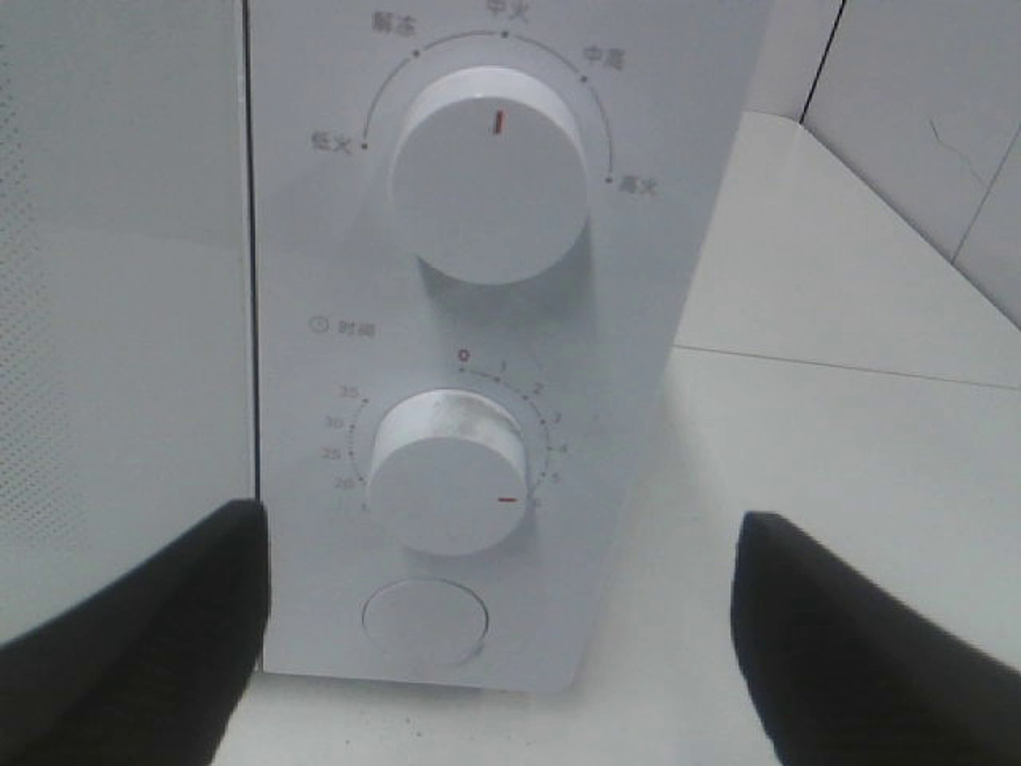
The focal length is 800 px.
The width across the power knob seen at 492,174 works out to 35 millimetres.
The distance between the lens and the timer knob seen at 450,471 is 174 millimetres.
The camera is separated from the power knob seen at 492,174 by 141 millimetres.
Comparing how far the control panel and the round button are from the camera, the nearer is the control panel.
